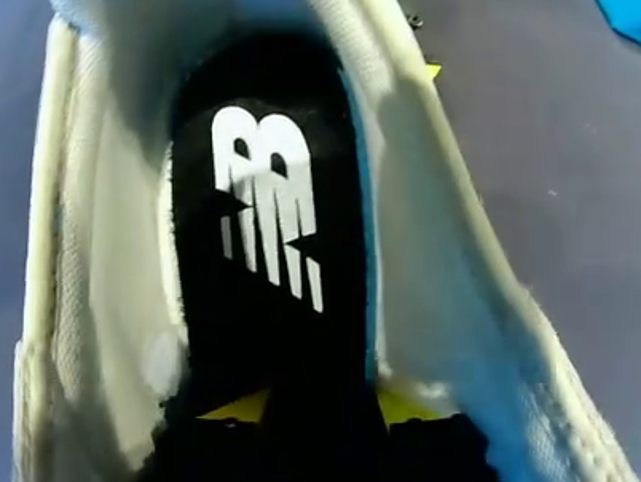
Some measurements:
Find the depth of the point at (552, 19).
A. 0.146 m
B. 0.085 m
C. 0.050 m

A.

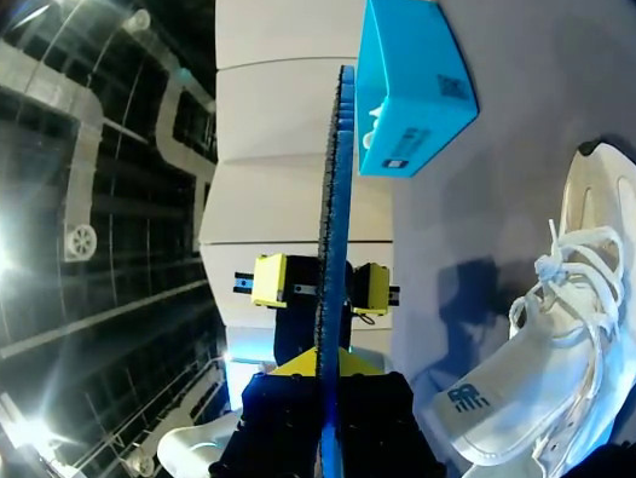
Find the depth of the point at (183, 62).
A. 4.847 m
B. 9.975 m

A.

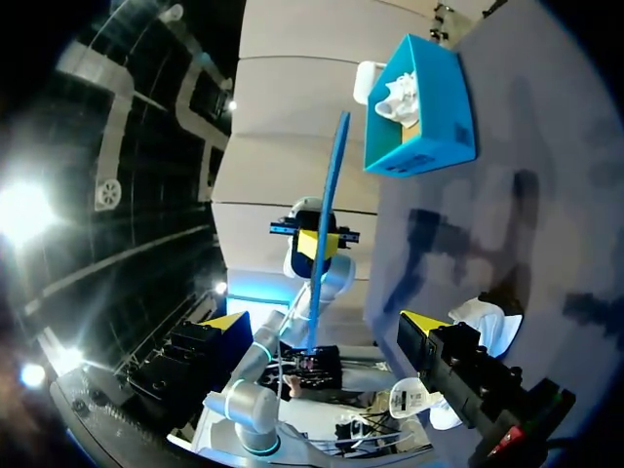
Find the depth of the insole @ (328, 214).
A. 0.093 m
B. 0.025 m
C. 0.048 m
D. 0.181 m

D.

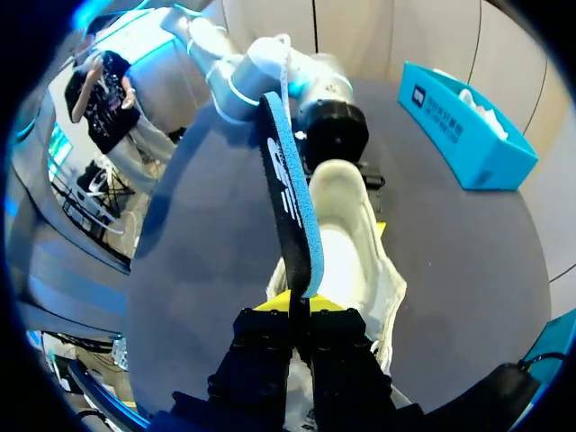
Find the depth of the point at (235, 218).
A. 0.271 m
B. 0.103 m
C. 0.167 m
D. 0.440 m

A.

